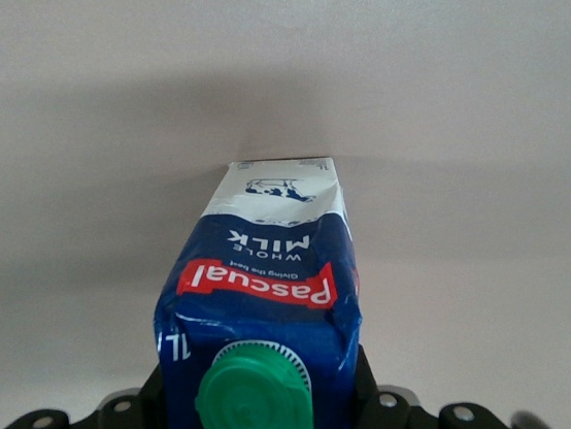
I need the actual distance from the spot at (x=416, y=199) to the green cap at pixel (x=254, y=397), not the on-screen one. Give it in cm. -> Approximately 22.5 cm.
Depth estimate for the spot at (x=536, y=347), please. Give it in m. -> Approximately 0.360 m.
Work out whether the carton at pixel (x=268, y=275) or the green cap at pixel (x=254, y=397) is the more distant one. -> The carton, I'd say.
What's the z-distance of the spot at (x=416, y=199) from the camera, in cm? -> I'd say 29.9 cm.
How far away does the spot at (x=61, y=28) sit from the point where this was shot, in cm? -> Approximately 25.0 cm.
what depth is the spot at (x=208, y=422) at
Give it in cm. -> That's 11.5 cm.
